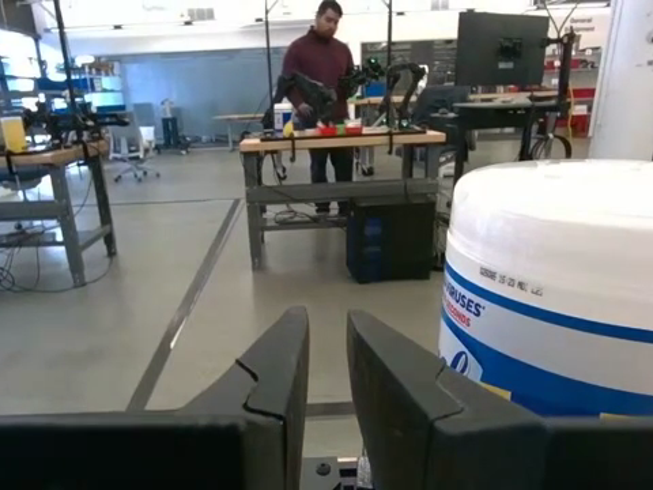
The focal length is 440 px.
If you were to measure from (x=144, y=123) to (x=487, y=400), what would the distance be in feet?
21.086

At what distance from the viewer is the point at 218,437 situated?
3.4 centimetres

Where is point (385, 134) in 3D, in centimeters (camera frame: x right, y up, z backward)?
(31.2, 59.8, -242.2)

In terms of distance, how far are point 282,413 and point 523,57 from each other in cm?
319.1

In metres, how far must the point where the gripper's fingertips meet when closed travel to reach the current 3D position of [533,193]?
0.079

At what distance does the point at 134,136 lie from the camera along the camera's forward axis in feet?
19.138

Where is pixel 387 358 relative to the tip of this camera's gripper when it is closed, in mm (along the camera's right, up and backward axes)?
(10, 0, 32)

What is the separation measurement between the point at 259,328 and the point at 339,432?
30.72 inches

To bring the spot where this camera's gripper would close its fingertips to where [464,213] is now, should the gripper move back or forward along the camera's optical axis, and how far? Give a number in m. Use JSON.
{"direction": "forward", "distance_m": 0.040}

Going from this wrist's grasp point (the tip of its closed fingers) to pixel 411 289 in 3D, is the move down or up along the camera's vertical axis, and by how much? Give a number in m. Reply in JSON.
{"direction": "down", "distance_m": 0.223}

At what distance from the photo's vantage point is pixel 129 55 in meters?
5.476

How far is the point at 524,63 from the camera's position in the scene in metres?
2.797

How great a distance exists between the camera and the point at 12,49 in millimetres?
4384

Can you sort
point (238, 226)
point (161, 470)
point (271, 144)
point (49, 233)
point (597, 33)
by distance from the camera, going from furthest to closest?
point (597, 33) > point (238, 226) > point (49, 233) > point (271, 144) > point (161, 470)

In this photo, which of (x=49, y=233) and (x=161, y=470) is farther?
(x=49, y=233)

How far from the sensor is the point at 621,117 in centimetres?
310.7

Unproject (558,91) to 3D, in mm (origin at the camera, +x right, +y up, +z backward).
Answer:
(1408, 936, -2821)

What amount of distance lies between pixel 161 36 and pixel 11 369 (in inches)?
191.06

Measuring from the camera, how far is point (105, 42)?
5371mm

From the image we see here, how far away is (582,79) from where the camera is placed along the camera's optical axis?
4959 mm

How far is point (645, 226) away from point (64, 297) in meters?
2.992

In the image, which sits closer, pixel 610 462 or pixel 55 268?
pixel 610 462

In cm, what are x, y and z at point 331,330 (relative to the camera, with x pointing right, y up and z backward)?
(1.7, -40.5, -210.6)

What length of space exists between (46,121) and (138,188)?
2541 millimetres

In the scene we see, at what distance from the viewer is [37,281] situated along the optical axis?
2.791 metres

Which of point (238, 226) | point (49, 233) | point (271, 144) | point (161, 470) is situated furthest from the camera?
point (238, 226)

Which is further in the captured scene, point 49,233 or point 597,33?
point 597,33
